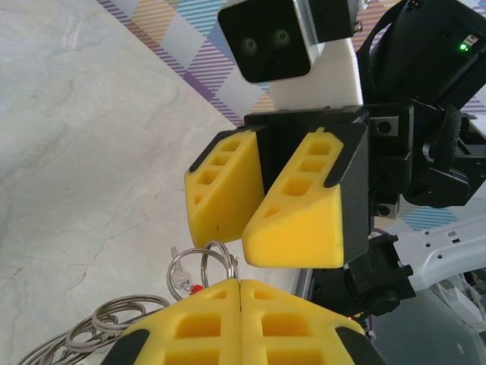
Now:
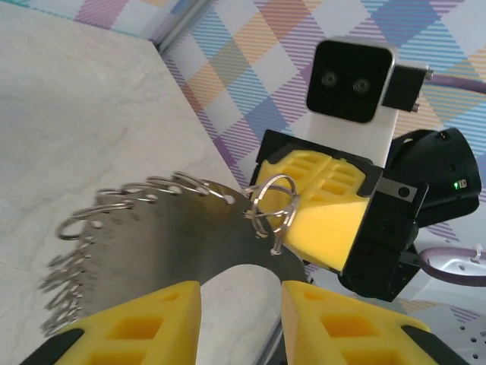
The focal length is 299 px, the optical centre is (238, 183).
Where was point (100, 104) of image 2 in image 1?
[28, 60]
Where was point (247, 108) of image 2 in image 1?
[208, 26]
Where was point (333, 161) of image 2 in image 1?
moved
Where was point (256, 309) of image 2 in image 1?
hidden
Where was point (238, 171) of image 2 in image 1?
[221, 103]
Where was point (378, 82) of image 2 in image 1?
moved
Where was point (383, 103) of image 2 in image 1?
moved
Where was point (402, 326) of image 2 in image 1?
on the gripper
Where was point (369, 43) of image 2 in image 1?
moved
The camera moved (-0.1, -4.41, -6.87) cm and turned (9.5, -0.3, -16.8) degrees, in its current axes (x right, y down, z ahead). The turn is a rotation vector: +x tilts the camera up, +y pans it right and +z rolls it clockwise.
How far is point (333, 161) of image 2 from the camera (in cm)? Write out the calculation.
In image 1: it moved, so can't triangulate
Estimated depth ≈ 15.5 cm
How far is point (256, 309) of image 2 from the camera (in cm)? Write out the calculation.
In image 1: hidden, so can't triangulate
Estimated depth ≈ 55.8 cm
